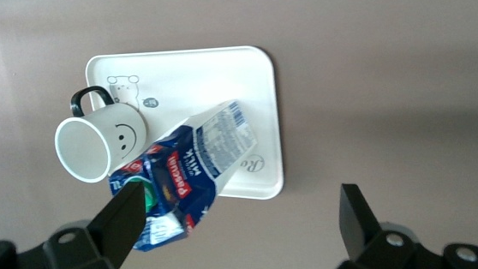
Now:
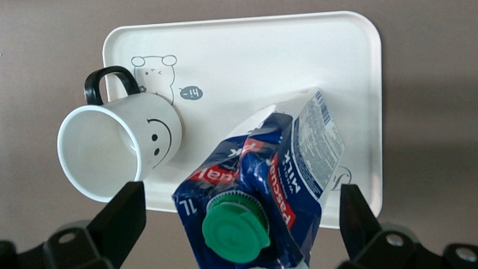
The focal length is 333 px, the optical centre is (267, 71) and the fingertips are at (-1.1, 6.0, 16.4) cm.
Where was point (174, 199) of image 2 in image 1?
[109, 180]
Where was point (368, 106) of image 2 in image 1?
[270, 112]
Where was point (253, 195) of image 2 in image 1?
[146, 178]
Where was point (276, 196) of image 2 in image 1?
[175, 178]
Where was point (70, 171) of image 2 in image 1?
[66, 163]
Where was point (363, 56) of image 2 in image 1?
[264, 76]
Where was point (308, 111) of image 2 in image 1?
[218, 119]
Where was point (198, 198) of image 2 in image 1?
[121, 180]
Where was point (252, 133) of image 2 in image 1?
[160, 141]
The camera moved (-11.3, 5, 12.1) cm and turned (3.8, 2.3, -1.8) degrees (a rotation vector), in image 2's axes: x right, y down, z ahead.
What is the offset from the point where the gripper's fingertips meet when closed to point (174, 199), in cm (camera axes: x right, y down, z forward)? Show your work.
Match in image 1: (109, 180)
Lens distortion: small
With the camera's turn undone = (109, 180) rotated by (-3.8, -2.3, 1.8) degrees = (84, 202)
Disparity in x = 84 - 174 = -90 px
Pixels from centre = 84 - 267 = -183 px
Depth = (focal length · move right - pixels from centre · move ahead) / disparity = (333 · (-11.3) - (-183) · 12.1) / (-90) = (-3762.9 - (-2214.3)) / (-90) = -1548.6 / (-90) = 17.2 cm
Right of the camera = (x - centre x) · depth / focal length = (174 - 267) · 17.2 / 333 = -4.8 cm
Down from the camera = (y - centre y) · depth / focal length = (199 - 71) · 17.2 / 333 = 6.6 cm
From the fingertips = (right, down, depth) - fingertips = (-4.8, 6.6, 17.2) - (-1.1, 6.0, 16.4) = (-3.7, 0.6, 0.8) cm
Is that point where the fingertips would close? maybe
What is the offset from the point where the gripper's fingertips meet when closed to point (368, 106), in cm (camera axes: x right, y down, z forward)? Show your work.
Match in image 1: (270, 112)
Lens distortion: small
With the camera's turn undone = (270, 112) rotated by (-3.8, -2.3, 1.8) degrees = (255, 135)
Disparity in x = 255 - 368 = -113 px
Pixels from centre = 255 - 267 = -12 px
Depth = (focal length · move right - pixels from centre · move ahead) / disparity = (333 · (-11.3) - (-12) · 12.1) / (-113) = (-3762.9 - (-145.2)) / (-113) = -3617.7 / (-113) = 32.0 cm
Right of the camera = (x - centre x) · depth / focal length = (368 - 267) · 32.0 / 333 = 9.7 cm
Down from the camera = (y - centre y) · depth / focal length = (106 - 71) · 32.0 / 333 = 3.4 cm
From the fingertips = (right, down, depth) - fingertips = (9.7, 3.4, 32.0) - (-1.1, 6.0, 16.4) = (10.8, -2.6, 15.6) cm
Is that point where the fingertips would close? no
